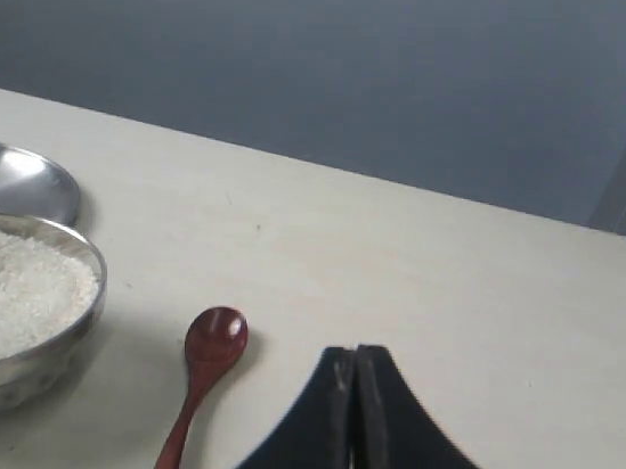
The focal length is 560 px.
For the bowl @ (27,372) versus the spoon, the item nearer the tool tip is the bowl.
